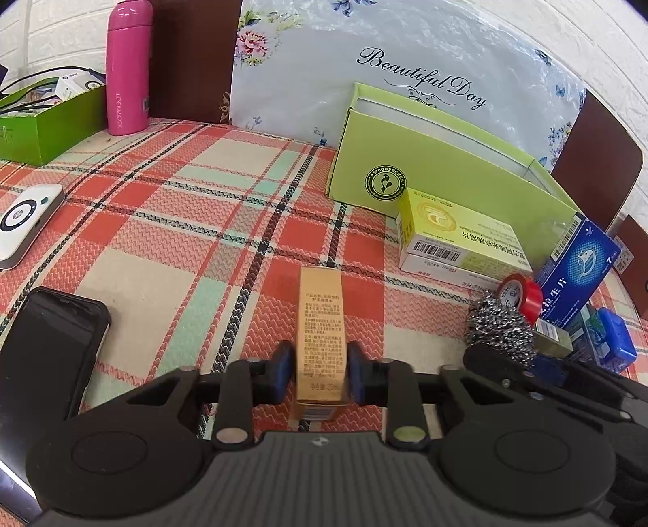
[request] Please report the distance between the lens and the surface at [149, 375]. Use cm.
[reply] Roughly 13 centimetres from the viewpoint.
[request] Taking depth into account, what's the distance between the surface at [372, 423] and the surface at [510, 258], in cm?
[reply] Around 18 centimetres.
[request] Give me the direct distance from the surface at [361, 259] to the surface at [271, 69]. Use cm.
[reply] Straight line: 28 centimetres.
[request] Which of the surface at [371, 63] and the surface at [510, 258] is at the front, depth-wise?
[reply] The surface at [510, 258], it seems.
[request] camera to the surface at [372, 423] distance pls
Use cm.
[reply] The surface at [372, 423] sits about 14 centimetres away.
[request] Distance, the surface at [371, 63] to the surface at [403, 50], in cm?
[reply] That's roughly 4 centimetres.
